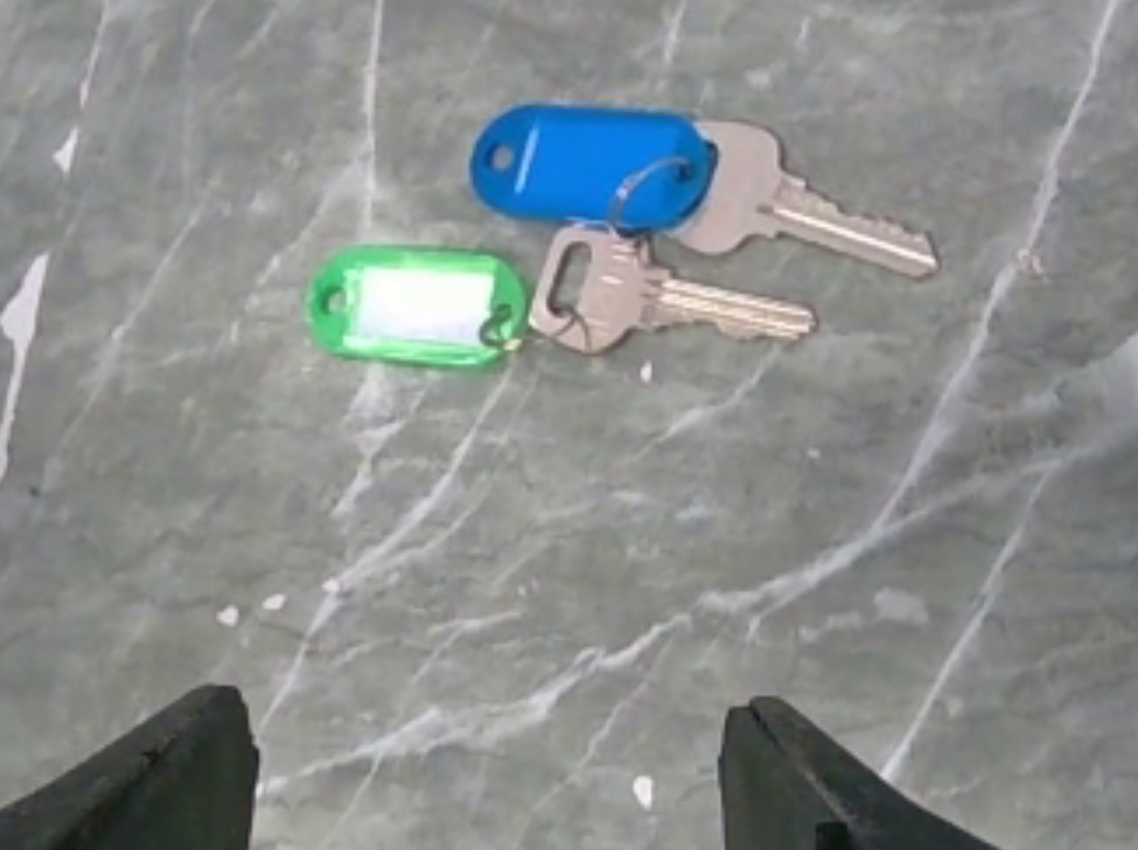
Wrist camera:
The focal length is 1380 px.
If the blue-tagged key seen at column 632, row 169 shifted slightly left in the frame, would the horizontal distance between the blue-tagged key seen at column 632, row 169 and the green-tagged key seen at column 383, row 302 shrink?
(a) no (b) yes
b
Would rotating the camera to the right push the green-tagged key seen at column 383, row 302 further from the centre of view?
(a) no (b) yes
b
